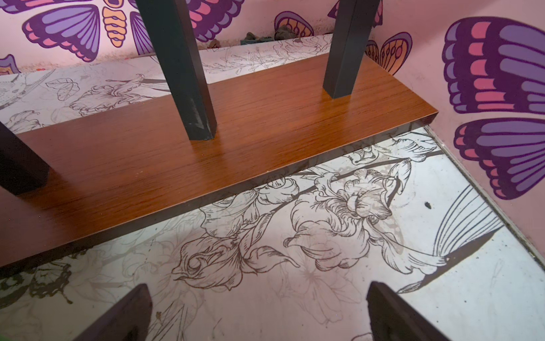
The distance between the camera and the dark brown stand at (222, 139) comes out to 224 mm.
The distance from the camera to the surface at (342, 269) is 168 mm.
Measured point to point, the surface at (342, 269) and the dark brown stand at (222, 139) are 150 mm apart.
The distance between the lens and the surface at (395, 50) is 354 mm.
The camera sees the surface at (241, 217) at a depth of 191 mm.
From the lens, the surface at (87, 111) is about 274 mm away.
